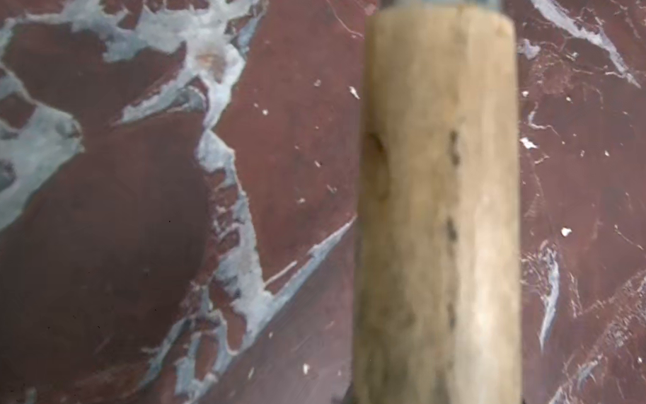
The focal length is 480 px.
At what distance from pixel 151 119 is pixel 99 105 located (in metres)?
0.01

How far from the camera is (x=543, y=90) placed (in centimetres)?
20.2

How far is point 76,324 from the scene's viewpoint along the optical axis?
0.14m

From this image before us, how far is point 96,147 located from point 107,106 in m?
0.01

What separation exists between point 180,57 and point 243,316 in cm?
7.4

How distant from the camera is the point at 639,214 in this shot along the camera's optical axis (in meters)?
0.22

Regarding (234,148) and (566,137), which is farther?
(566,137)

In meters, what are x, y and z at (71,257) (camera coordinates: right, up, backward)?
(-0.061, -0.011, -0.141)

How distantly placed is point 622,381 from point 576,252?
0.06m

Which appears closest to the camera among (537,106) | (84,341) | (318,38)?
(84,341)

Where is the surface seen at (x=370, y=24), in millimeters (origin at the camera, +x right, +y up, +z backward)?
(6, 21, -58)

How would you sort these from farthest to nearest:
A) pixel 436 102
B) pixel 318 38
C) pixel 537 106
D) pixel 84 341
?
pixel 537 106 > pixel 318 38 > pixel 84 341 > pixel 436 102

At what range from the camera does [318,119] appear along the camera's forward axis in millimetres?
164

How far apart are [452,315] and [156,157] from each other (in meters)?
0.12

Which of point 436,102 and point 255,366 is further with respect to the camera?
point 255,366

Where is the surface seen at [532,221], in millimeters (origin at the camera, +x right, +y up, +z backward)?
(90, -8, -192)

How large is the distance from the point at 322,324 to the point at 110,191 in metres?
0.07

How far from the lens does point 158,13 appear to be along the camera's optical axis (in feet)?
0.50

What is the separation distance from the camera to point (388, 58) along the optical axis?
0.06 metres

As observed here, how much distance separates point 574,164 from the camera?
204mm

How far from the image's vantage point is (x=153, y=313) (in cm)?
14.6

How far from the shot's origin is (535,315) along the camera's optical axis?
0.617 ft

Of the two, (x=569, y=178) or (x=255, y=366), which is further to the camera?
(x=569, y=178)
